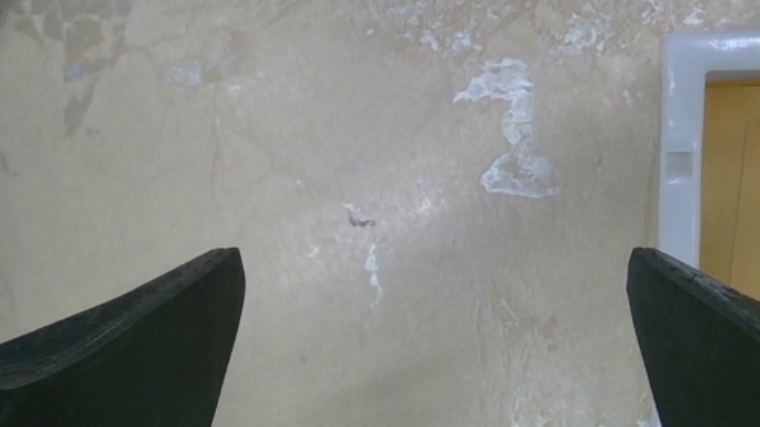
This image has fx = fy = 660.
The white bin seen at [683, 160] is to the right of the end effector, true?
yes

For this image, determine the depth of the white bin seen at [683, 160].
about 175 mm

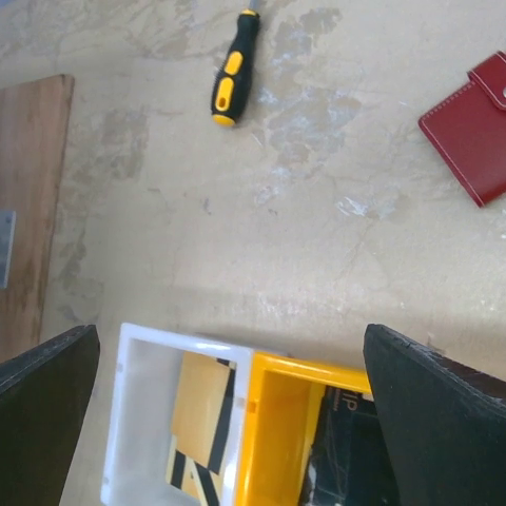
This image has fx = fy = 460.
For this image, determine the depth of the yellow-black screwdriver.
about 394 mm

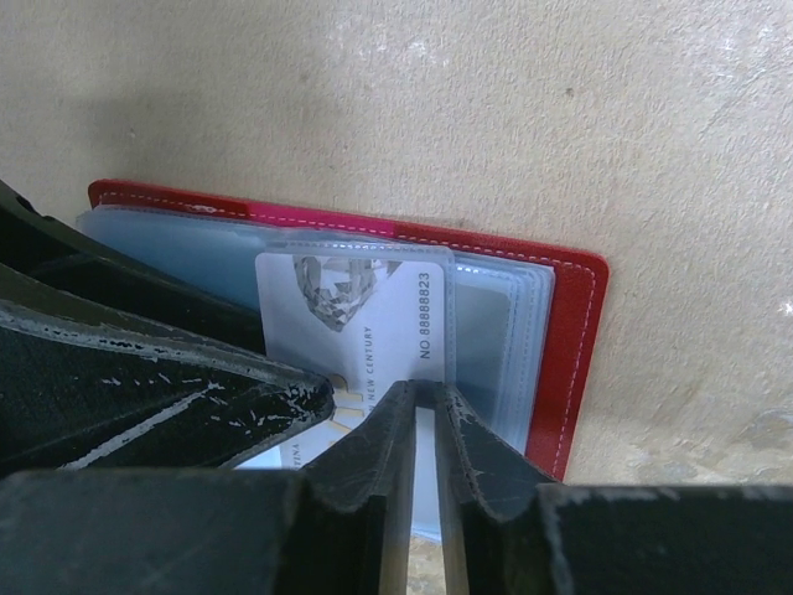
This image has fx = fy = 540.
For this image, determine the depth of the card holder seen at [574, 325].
about 144 mm

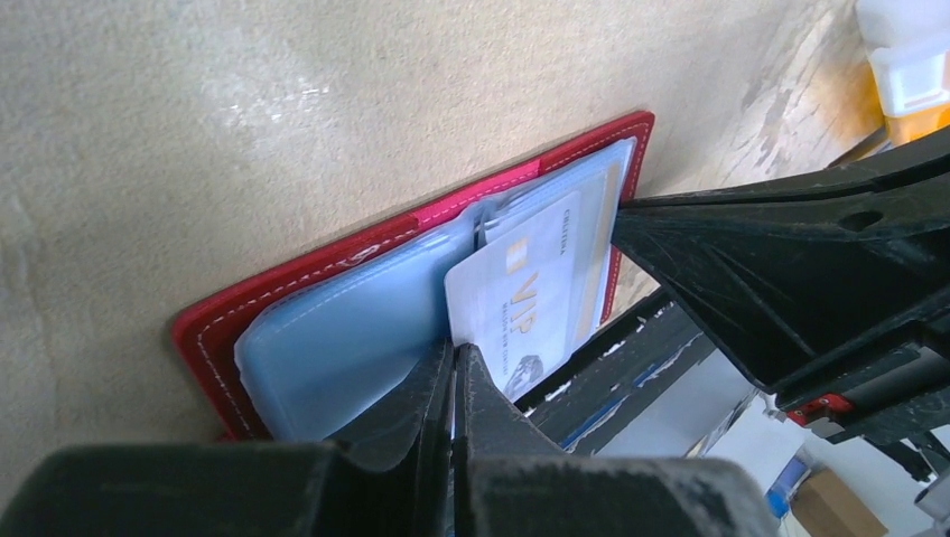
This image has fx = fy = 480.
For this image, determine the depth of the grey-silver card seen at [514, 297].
about 158 mm

